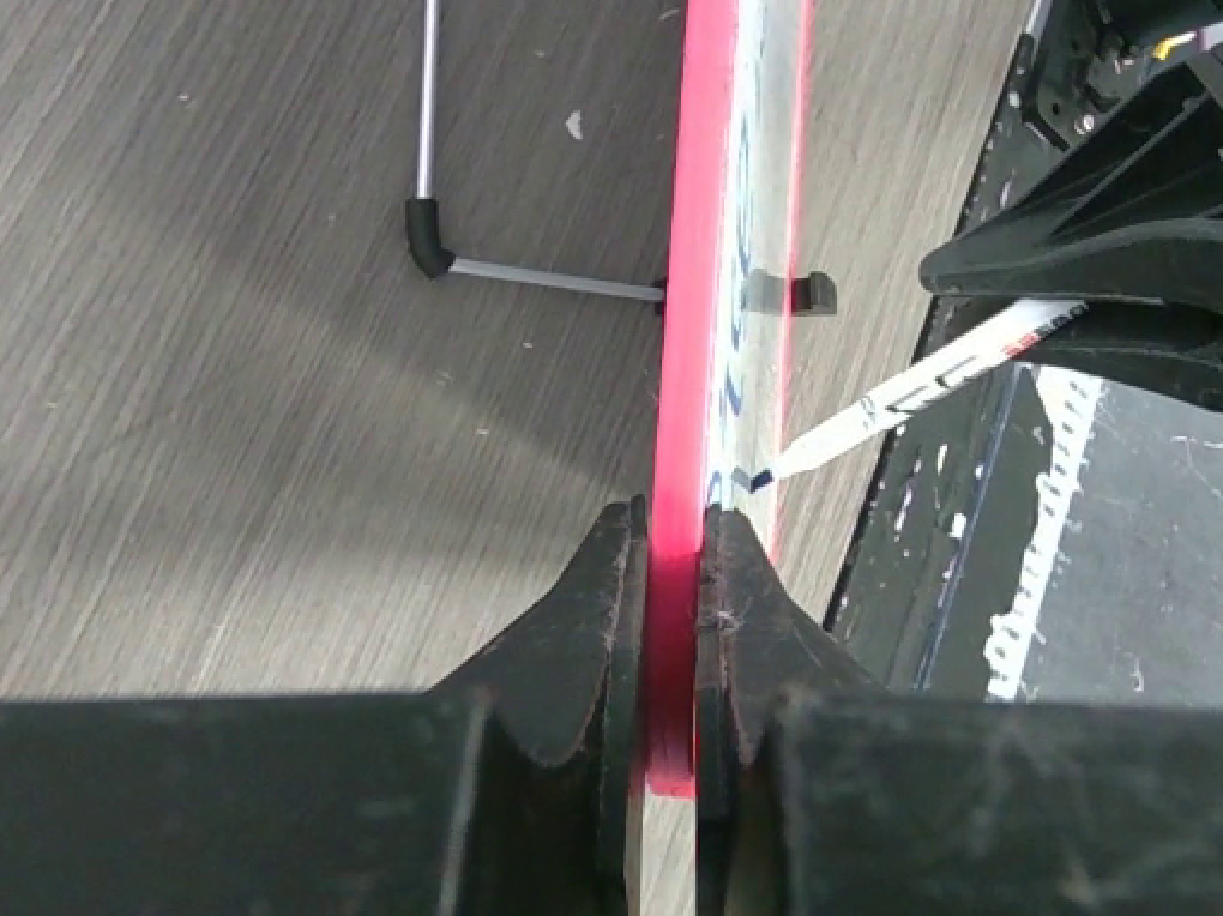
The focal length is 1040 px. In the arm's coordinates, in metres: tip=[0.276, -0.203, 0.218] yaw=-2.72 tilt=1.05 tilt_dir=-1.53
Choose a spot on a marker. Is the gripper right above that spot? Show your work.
Marker: pixel (1029, 320)
Going straight down, the gripper lands at: (312, 498)
Gap right in the image ~ 0.115 m
Gap up in the image ~ 0.042 m
Image right, in the arm's axes = (cos(yaw), sin(yaw)) = (cos(-2.72), sin(-2.72)) = (-0.912, -0.409)
Image up, in the arm's axes = (-sin(yaw), cos(yaw)) = (0.409, -0.912)
Move = gap right * image right + gap up * image up = 0.115 * (-0.912, -0.409) + 0.042 * (0.409, -0.912) = (-0.088, -0.085) m
Goal = tip + move = (0.276, -0.203) + (-0.088, -0.085) = (0.188, -0.288) m
Length of the move = sqrt((-0.088)**2 + (-0.085)**2) = 0.122 m
Lined up (within 0.02 m)? 0.122 >= 0.02, so no
